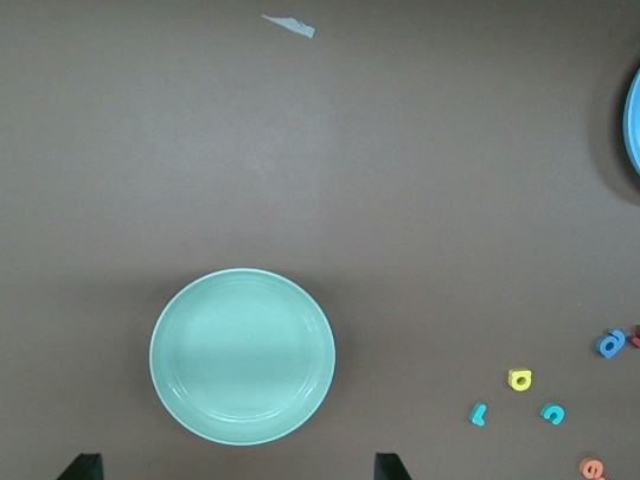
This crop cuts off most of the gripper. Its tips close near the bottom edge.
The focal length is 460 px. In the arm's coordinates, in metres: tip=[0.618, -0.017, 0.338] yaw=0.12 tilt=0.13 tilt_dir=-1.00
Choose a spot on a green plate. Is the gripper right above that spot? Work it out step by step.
Green plate: pixel (242, 356)
Where the gripper would land: (241, 285)
Gap right in the picture ≈ -0.003 m
Gap up in the picture ≈ -0.081 m
Picture right, in the arm's axes = (cos(yaw), sin(yaw)) = (cos(0.12), sin(0.12)) = (0.993, 0.120)
Picture up, in the arm's axes = (-sin(yaw), cos(yaw)) = (-0.120, 0.993)
Move = gap right * picture right + gap up * picture up = -0.003 * (0.993, 0.120) + (-0.081) * (-0.120, 0.993) = (0.007, -0.081) m
Target = tip + move = (0.618, -0.017) + (0.007, -0.081) = (0.625, -0.098) m
Length of the move = sqrt(0.007^2 + (-0.081)^2) = 0.081 m
Lined up (within 0.02 m)? 0.081 >= 0.02, so no
